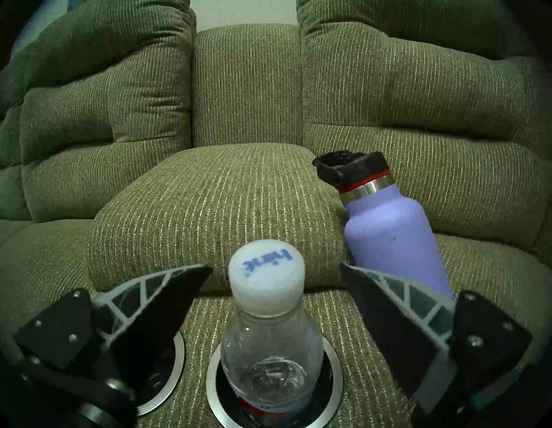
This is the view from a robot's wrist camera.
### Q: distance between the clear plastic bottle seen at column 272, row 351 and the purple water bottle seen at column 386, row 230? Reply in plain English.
About 0.120 meters.

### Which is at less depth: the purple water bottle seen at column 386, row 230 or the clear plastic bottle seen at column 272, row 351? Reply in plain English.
I'd say the clear plastic bottle.

